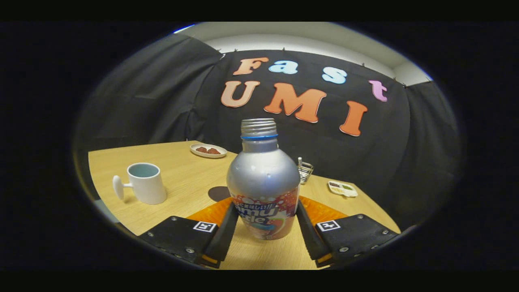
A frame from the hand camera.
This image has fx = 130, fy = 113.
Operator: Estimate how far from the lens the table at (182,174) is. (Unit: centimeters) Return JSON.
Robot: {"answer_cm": 40}
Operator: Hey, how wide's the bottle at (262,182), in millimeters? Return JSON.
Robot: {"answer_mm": 60}
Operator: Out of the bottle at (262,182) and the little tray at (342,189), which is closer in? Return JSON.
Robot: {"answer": "bottle"}
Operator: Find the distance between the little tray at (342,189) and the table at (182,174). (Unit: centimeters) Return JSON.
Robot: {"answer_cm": 76}
